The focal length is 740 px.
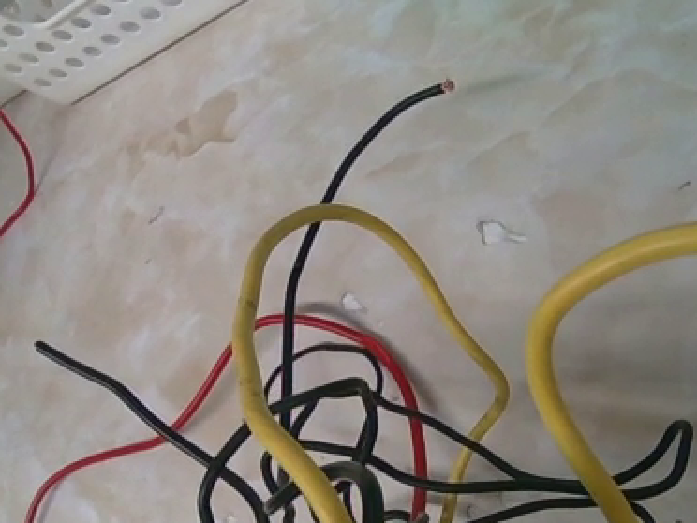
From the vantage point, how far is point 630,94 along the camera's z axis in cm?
19.6

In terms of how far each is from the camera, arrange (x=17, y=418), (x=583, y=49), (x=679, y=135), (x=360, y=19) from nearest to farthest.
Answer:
(x=679, y=135), (x=583, y=49), (x=360, y=19), (x=17, y=418)

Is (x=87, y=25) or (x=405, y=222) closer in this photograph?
(x=405, y=222)

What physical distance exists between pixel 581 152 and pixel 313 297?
0.096m

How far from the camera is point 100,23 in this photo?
13.39 inches

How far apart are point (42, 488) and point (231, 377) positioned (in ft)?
0.357

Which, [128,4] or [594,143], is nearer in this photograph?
[594,143]

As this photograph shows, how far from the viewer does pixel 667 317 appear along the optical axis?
0.169m

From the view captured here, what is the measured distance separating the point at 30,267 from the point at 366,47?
21.9 centimetres

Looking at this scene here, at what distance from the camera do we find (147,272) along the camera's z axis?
1.026 ft

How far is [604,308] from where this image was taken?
179mm

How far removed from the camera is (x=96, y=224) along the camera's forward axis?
0.353 metres

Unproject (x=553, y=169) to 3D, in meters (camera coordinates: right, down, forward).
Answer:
(0.056, -0.025, 0.203)

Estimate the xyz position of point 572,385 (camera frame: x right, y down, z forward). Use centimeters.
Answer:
(5.5, 3.0, 17.7)

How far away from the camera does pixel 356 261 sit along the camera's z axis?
23.8 centimetres

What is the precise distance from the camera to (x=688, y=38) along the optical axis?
0.190m

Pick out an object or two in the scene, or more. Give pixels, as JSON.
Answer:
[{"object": "cables", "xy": [328, 501]}]

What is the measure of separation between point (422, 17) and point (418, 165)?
0.057m
